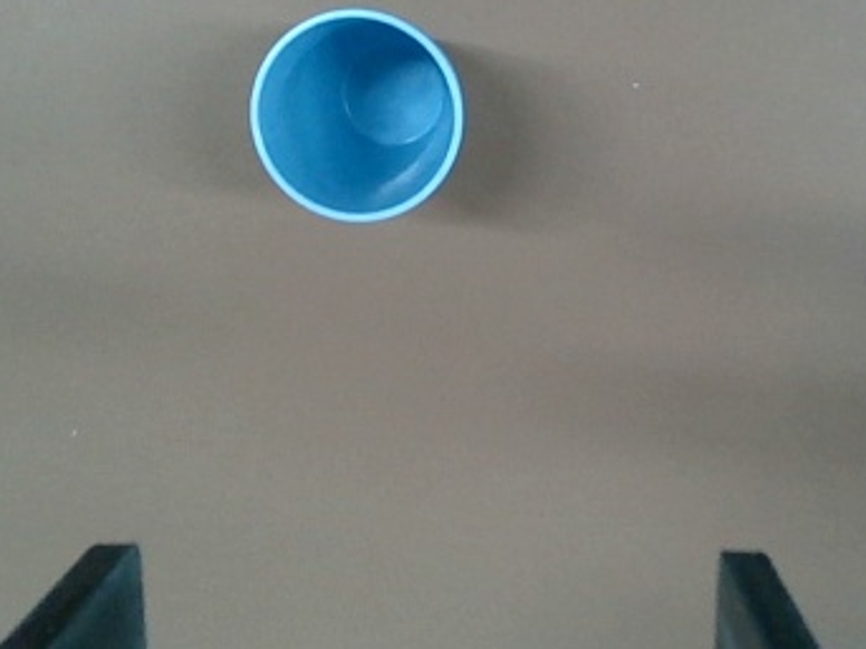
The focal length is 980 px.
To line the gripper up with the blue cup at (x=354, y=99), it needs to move 57 millimeters to the left.
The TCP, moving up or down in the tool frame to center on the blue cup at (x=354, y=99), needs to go 81 millimeters up.
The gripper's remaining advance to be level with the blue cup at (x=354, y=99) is 312 millimeters.
